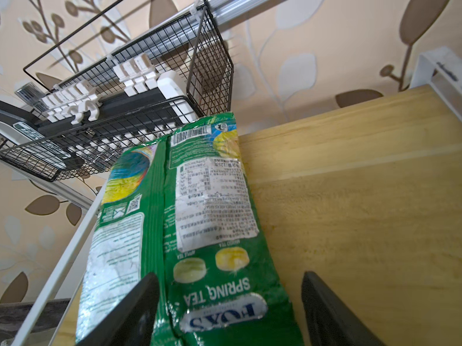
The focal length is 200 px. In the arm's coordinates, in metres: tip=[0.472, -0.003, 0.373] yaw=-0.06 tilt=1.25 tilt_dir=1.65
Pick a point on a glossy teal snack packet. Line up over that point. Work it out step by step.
Glossy teal snack packet: at (228, 303)
Spot straight below the gripper: (229, 284)
Gap right in the picture ≈ -0.002 m
Gap up in the picture ≈ -0.007 m
Picture right, in the arm's axes = (cos(yaw), sin(yaw)) = (cos(-0.06), sin(-0.06)) = (0.998, -0.060)
Picture up, in the arm's axes = (-sin(yaw), cos(yaw)) = (0.060, 0.998)
Move = gap right × picture right + gap up × picture up = -0.002 × (0.998, -0.060) + (-0.007) × (0.060, 0.998) = (-0.002, -0.007) m
Target = tip + move = (0.472, -0.003) + (-0.002, -0.007) = (0.470, -0.010) m
Length of the move = √((-0.002)² + (-0.007)²) = 0.007 m
Lined up before the move (within 0.02 m)? 0.007 < 0.02, so yes
